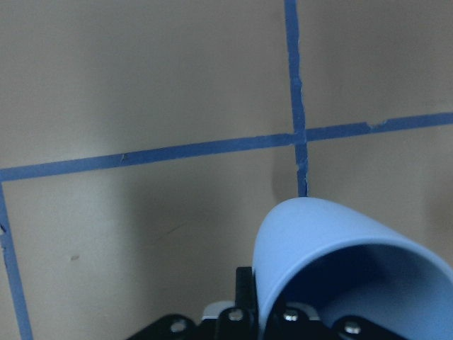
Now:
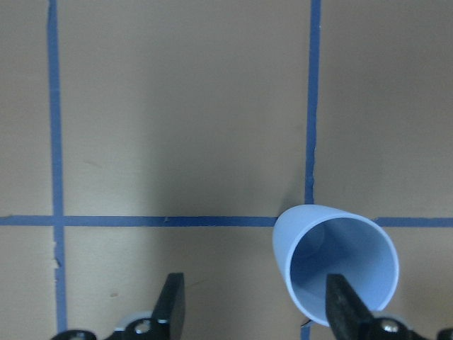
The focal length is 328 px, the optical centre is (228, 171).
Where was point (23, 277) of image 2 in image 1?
out of view
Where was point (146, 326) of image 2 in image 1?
on the gripper
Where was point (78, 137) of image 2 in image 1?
out of view
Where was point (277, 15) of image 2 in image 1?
out of view
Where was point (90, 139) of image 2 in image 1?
out of view
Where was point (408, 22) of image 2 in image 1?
out of view
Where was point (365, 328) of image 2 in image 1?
on the gripper
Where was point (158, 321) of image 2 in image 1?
on the gripper
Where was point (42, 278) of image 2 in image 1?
out of view
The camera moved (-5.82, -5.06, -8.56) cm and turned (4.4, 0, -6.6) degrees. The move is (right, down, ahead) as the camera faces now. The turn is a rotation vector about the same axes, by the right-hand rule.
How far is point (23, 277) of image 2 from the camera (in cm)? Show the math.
Match in image 1: out of view, so can't triangulate
Depth ≈ 34.2 cm
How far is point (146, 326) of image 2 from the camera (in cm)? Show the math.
Match in image 1: it moves with the camera, so can't triangulate
Depth ≈ 10.7 cm
